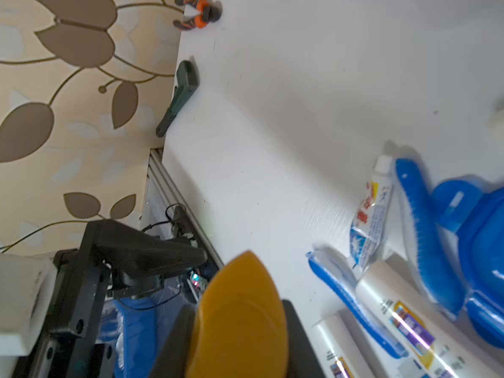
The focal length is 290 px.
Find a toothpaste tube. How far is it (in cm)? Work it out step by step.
Location: (371, 214)
Opposite edges: (358, 278), (381, 156)
Apparent size = √((381 - 358)² + (278 - 156)²) = 124 px
Real size ≈ 10.2 cm
Distance from the camera = focal length · real size / apparent size = 290 · 10.2 / 124 = 23.9 cm
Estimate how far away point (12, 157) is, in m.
0.59
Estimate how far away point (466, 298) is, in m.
0.19
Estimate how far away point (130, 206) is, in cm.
80.9
